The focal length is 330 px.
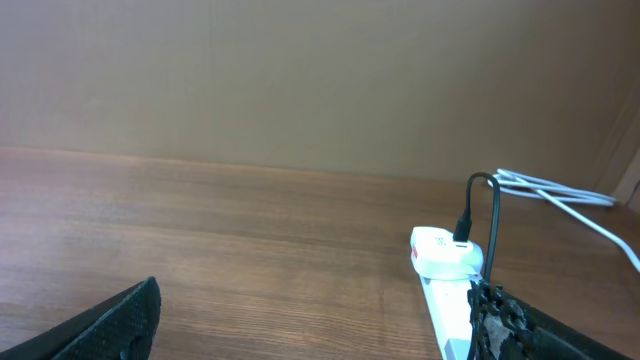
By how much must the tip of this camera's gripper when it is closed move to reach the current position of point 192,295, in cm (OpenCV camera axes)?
(-12.9, 8.7, 24.2)

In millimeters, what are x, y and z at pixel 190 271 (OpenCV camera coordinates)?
(-144, 105, 369)

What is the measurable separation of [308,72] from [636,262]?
1.824 feet

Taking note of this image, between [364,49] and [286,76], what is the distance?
0.143m

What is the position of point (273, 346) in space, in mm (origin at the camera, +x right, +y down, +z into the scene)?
(-39, 150, 290)

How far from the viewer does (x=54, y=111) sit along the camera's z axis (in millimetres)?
630

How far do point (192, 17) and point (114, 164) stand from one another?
12.17 inches

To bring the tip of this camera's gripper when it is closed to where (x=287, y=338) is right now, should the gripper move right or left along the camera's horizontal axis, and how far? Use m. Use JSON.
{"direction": "left", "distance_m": 0.027}

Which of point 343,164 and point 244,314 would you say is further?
point 343,164

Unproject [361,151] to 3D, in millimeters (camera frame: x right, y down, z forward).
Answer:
(87, -54, 631)

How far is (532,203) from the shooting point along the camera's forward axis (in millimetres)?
578

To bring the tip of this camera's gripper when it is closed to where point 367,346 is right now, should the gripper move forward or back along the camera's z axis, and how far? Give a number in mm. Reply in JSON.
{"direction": "forward", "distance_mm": 202}

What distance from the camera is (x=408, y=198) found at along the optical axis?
56.6 cm

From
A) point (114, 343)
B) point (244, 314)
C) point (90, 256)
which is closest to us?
point (114, 343)

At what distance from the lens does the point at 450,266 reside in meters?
0.335

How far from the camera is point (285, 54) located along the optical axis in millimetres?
563

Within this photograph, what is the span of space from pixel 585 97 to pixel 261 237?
60.6cm

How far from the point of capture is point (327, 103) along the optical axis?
595 mm

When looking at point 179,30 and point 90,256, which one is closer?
point 90,256

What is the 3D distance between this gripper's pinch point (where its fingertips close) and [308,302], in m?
0.262

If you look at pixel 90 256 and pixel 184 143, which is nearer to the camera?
pixel 90 256

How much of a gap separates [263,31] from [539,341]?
1.891ft

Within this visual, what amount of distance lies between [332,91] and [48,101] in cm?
55.0

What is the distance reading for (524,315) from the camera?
0.073m

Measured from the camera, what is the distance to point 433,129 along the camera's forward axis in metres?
0.606

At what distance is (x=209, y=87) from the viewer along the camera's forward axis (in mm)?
594

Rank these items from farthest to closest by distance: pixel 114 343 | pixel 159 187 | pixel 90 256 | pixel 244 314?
1. pixel 159 187
2. pixel 90 256
3. pixel 244 314
4. pixel 114 343
